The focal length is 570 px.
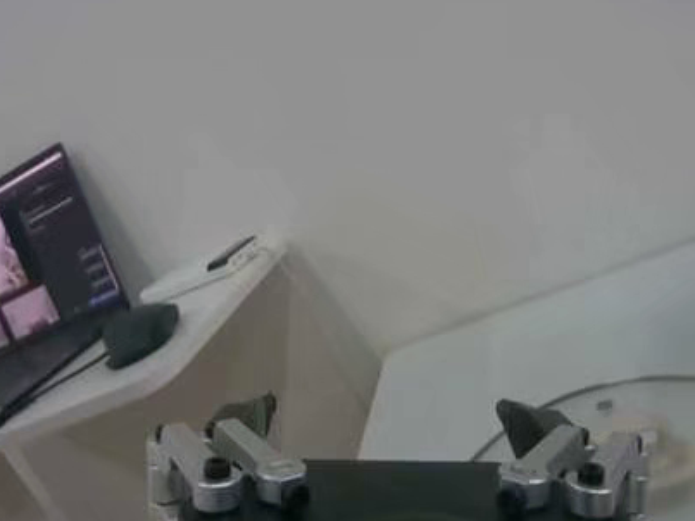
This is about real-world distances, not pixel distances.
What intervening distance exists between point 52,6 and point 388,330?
61.5 cm

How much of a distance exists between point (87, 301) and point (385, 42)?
55.6 cm

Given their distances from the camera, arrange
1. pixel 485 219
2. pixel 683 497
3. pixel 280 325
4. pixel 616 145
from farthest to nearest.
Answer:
pixel 280 325 > pixel 485 219 > pixel 616 145 > pixel 683 497

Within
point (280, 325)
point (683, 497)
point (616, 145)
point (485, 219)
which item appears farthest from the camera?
point (280, 325)

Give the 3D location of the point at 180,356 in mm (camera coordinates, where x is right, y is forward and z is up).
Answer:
(-148, 509, -85)

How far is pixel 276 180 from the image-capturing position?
757 mm

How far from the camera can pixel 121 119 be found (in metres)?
0.778

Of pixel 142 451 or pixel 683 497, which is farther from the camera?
pixel 142 451

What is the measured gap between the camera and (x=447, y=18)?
64.6 centimetres

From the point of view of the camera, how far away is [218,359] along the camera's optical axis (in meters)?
0.874

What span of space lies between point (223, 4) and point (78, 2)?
198mm

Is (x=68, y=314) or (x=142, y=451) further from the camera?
(x=142, y=451)

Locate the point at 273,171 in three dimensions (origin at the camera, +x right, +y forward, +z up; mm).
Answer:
(-97, 754, 117)

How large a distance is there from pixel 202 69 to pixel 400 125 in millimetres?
264

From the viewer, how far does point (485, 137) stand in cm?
67.9

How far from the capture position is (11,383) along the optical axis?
0.674 metres

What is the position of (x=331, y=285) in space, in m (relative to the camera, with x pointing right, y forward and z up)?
(-0.021, 0.789, -0.035)

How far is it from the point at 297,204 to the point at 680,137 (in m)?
0.469

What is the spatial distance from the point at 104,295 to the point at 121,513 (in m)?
0.462

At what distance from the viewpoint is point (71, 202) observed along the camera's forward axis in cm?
81.4

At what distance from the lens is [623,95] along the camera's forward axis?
630 millimetres

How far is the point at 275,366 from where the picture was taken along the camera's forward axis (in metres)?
0.856

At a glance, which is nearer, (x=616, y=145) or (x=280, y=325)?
(x=616, y=145)
